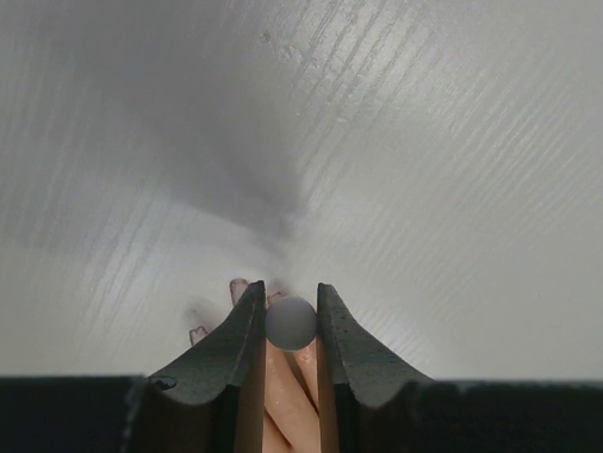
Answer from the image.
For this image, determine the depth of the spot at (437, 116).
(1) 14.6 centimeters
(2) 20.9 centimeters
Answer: (1) 14.6 centimeters
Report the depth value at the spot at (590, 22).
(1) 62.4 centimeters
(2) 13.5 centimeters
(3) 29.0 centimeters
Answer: (2) 13.5 centimeters
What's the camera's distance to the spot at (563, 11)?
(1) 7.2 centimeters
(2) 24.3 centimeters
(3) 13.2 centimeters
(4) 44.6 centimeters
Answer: (3) 13.2 centimeters
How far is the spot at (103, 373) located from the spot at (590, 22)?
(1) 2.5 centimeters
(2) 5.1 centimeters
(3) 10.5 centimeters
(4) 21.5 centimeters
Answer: (4) 21.5 centimeters
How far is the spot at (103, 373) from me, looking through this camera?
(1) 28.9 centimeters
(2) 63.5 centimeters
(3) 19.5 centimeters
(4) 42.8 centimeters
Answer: (3) 19.5 centimeters
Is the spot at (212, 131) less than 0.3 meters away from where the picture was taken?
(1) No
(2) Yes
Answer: (2) Yes
